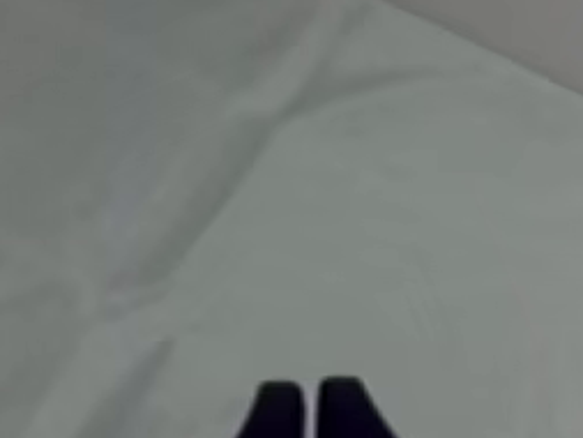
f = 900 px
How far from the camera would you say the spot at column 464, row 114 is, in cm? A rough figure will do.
58 centimetres
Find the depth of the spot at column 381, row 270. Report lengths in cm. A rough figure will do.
44 centimetres
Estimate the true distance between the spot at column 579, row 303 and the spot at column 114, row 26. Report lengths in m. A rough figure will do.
0.33 metres
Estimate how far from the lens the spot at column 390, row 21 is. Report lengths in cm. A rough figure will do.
64 centimetres
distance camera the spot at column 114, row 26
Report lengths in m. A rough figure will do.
0.55 metres
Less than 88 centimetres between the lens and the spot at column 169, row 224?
yep
